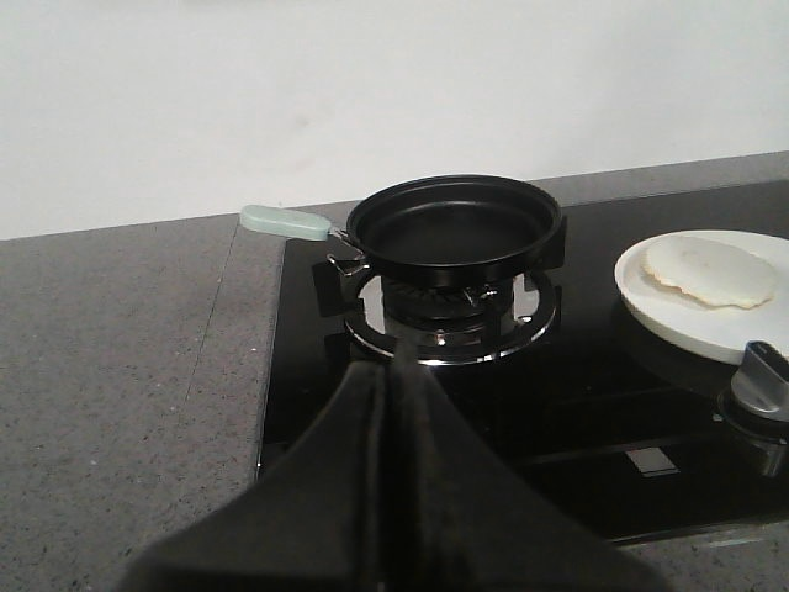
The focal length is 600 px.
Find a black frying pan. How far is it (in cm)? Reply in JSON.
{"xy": [461, 231], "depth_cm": 51.2}
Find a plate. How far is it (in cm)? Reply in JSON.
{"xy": [716, 333], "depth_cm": 44.6}
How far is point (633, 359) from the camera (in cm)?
43.7
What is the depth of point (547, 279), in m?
0.524
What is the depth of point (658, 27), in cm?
69.3
